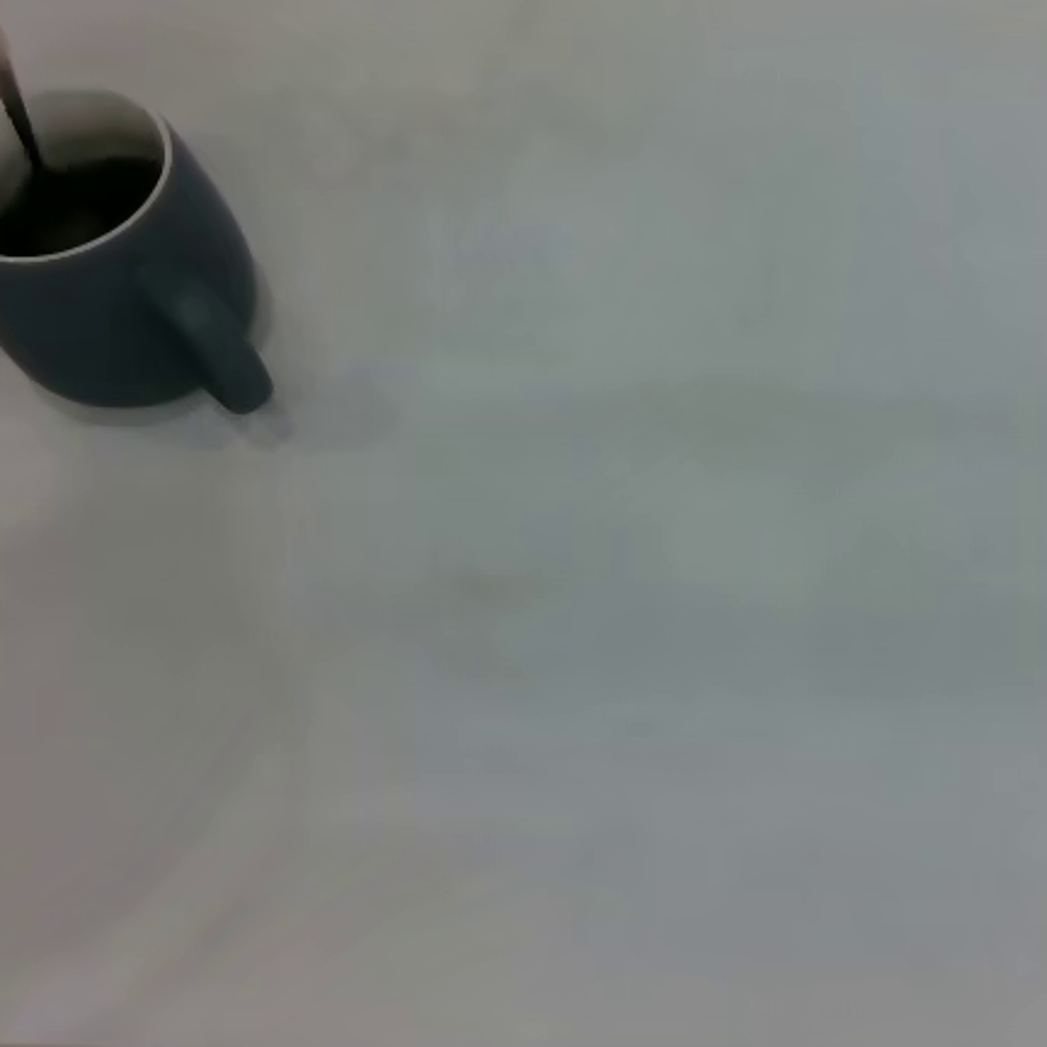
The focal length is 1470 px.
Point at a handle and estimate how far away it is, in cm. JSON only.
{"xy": [233, 374], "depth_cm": 52.9}
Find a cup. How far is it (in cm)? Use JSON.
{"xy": [136, 316], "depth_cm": 51.2}
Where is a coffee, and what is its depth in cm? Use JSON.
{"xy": [66, 207], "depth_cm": 53.1}
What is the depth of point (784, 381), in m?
0.564
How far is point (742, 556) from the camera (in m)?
0.527
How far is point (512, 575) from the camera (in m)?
0.523
